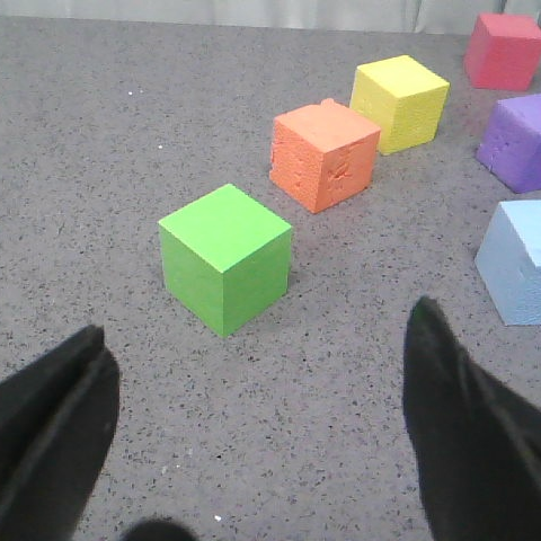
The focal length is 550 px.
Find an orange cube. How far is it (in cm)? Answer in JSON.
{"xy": [324, 143], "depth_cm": 41.6}
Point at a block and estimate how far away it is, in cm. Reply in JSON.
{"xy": [223, 245], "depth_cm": 33.0}
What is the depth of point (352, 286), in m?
0.394
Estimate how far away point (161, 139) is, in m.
0.518
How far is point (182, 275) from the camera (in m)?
0.351
